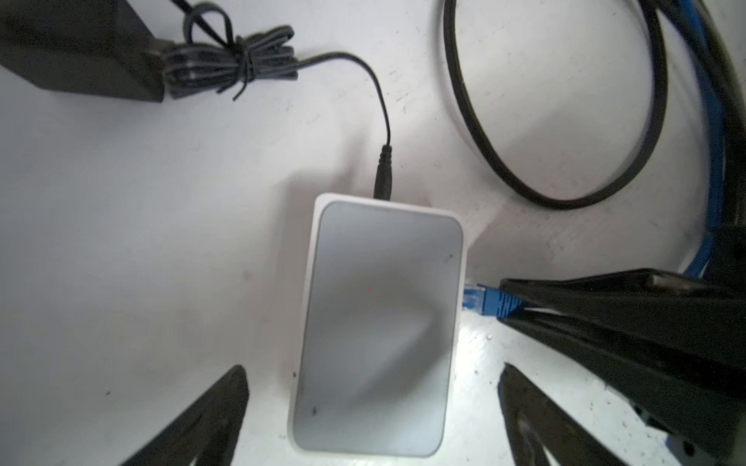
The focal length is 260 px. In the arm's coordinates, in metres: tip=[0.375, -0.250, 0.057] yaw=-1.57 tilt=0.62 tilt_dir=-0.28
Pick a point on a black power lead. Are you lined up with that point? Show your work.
Black power lead: at (200, 66)
Where the gripper would land if lowered vertically: (361, 363)
Gap right in the picture: about -0.063 m
Gap up in the picture: about 0.106 m
Picture right, in the arm's axes = (cos(yaw), sin(yaw)) = (cos(-1.57), sin(-1.57)) = (0.001, -1.000)
Picture up, in the arm's axes = (-sin(yaw), cos(yaw)) = (1.000, 0.001)
Move = gap right * picture right + gap up * picture up = -0.063 * (0.001, -1.000) + 0.106 * (1.000, 0.001) = (0.106, 0.063) m
Goal = tip + move = (0.375, -0.250) + (0.106, 0.063) = (0.481, -0.187) m
Length of the move = sqrt(0.106^2 + 0.063^2) = 0.123 m
Lined up (within 0.02 m)? 0.123 >= 0.02, so no
